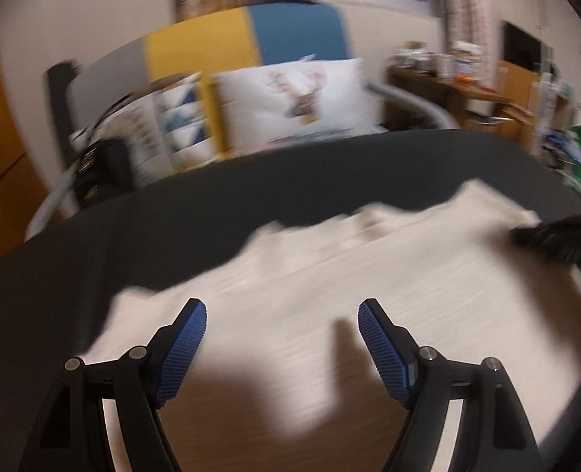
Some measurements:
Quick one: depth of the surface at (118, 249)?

About 27.3 centimeters.

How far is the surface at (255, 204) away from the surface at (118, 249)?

~19.5 centimeters

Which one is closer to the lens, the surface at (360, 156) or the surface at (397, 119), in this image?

The surface at (360, 156).

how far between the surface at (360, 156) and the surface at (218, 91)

Around 57.8 centimeters.

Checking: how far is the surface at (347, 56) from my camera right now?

Somewhere near 75.7 centimeters.

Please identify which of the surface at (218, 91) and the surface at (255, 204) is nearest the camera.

I'd say the surface at (255, 204).

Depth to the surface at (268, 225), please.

Somewhere near 27.1 centimeters.

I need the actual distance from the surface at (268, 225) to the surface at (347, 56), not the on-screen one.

Around 87.5 centimeters, point to point.

